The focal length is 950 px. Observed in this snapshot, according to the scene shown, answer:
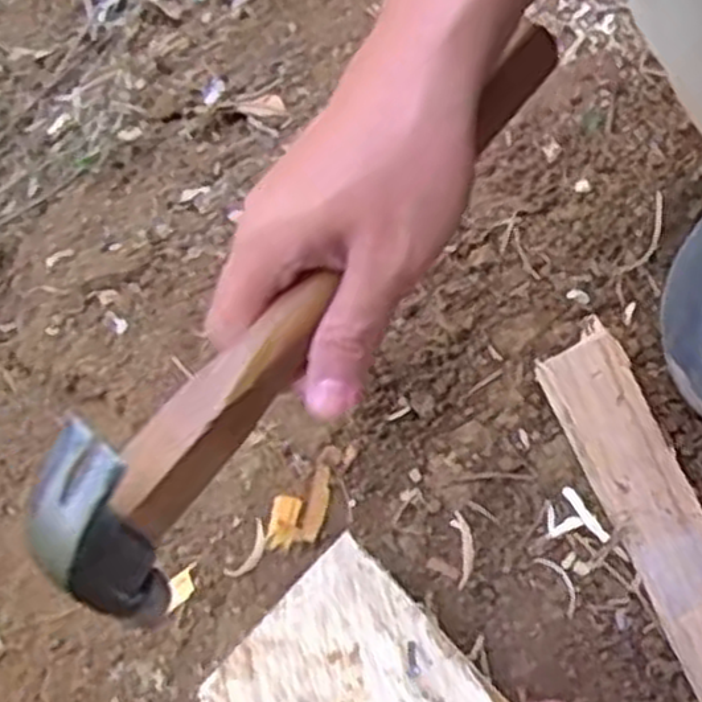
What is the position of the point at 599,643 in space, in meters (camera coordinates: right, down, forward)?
(0.112, 0.131, 0.430)

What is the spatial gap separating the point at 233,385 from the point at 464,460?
16.6 centimetres

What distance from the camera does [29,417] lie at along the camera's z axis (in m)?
0.66

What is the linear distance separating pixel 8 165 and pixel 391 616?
2.394 feet

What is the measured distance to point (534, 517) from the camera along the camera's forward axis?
1.466 ft

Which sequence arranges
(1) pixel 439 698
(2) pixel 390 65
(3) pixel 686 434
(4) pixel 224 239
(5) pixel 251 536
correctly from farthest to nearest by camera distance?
(4) pixel 224 239
(5) pixel 251 536
(3) pixel 686 434
(1) pixel 439 698
(2) pixel 390 65

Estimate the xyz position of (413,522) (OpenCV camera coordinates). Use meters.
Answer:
(0.030, 0.082, 0.456)

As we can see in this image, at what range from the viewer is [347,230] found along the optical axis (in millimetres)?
322

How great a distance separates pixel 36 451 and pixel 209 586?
0.710 feet

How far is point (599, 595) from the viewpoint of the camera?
433mm

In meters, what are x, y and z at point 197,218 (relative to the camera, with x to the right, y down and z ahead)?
(-0.103, -0.089, 0.634)

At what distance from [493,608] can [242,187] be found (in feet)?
1.10

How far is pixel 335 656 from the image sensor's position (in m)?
0.40

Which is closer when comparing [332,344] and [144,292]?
[332,344]

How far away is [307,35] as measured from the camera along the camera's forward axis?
0.69m

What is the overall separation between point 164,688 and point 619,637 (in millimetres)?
216

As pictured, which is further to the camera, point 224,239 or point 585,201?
point 224,239

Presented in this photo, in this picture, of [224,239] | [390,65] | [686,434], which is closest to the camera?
[390,65]

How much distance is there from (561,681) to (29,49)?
0.93m

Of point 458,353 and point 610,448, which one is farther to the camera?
point 458,353

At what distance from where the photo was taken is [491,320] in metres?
0.49

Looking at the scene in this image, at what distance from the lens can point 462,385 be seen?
1.592 feet

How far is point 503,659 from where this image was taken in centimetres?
43.5
